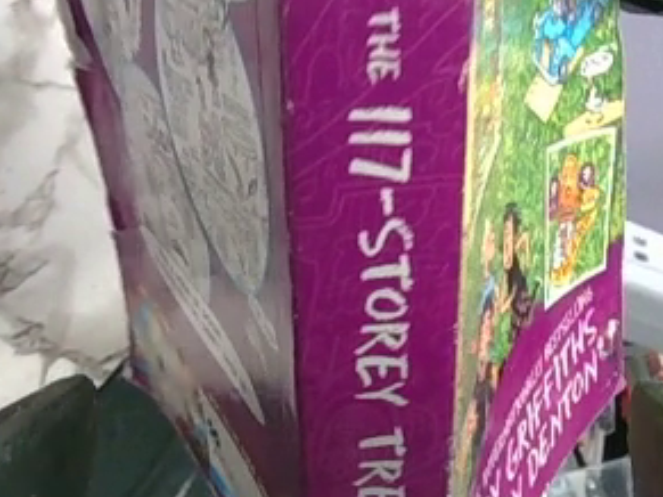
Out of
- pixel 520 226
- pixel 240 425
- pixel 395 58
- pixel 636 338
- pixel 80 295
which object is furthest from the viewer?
pixel 636 338

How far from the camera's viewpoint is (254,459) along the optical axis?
15.7 cm

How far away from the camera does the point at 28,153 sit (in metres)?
0.377

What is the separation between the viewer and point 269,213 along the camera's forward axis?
0.395ft

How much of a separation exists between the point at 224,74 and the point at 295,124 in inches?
0.84

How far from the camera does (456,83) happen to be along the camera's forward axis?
0.108 metres

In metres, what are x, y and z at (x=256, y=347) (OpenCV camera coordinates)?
(-0.012, 0.016, 0.140)

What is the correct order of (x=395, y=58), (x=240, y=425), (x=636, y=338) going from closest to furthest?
(x=395, y=58), (x=240, y=425), (x=636, y=338)

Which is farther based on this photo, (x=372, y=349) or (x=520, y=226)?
(x=520, y=226)

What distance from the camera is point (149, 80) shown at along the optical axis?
16.4cm

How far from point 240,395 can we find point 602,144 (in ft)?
0.378

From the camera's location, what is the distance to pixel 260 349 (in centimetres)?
13.8

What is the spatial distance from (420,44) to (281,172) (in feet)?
0.076

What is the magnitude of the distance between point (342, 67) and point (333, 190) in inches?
0.61

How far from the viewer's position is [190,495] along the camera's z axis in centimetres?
40.9

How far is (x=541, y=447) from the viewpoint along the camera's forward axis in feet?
0.675

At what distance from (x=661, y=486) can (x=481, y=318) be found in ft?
0.144

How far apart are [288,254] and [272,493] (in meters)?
0.052

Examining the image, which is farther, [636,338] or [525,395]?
[636,338]

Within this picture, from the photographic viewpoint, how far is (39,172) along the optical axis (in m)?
0.381

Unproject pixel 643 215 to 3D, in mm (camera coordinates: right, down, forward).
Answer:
(273, -29, 764)

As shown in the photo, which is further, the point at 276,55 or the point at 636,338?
the point at 636,338

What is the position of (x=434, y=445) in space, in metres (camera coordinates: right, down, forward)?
(0.015, 0.029, 0.129)
